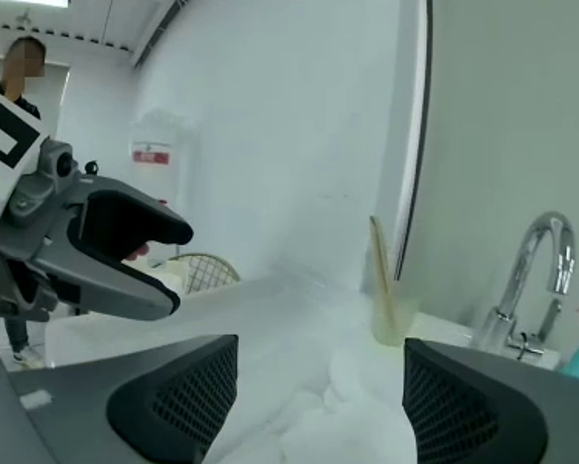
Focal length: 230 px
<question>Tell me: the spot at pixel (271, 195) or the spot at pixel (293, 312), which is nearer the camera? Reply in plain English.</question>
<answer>That would be the spot at pixel (293, 312).</answer>
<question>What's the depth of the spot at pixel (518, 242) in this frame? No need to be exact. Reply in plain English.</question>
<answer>Somewhere near 358 millimeters.</answer>
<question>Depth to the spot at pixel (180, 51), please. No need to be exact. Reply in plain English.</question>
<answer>1385 millimeters or so.</answer>
